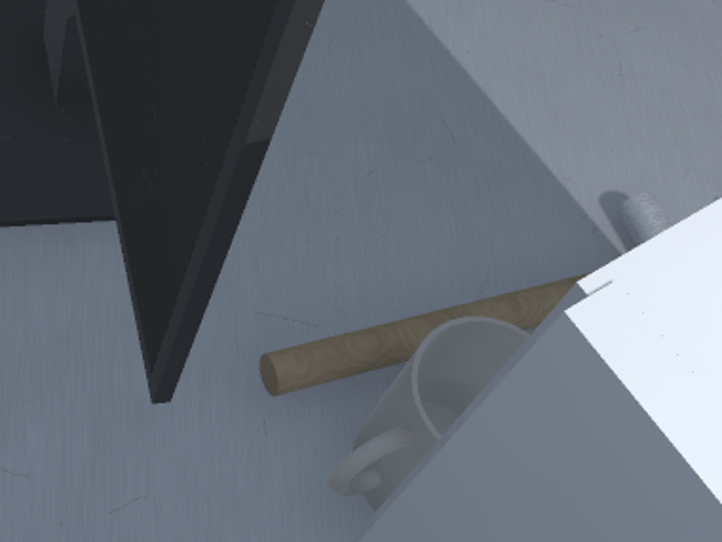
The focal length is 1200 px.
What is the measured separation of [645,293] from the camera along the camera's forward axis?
0.224 metres

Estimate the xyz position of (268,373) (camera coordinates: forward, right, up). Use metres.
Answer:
(0.672, -0.052, -0.058)

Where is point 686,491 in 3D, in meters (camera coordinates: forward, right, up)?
(0.210, 0.056, -0.038)

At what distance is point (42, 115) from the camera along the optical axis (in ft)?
2.373

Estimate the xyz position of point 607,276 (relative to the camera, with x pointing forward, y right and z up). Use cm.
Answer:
(22.4, 4.5, -0.1)

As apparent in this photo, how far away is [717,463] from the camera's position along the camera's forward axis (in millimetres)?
208

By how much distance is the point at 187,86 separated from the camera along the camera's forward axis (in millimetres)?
404

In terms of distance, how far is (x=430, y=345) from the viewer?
0.627 meters

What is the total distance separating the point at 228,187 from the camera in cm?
36.9

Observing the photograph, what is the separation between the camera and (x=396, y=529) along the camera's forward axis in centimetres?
29.7

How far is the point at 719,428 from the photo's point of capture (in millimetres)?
212

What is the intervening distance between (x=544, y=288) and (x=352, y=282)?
11.9 cm

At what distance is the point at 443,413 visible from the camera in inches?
27.74
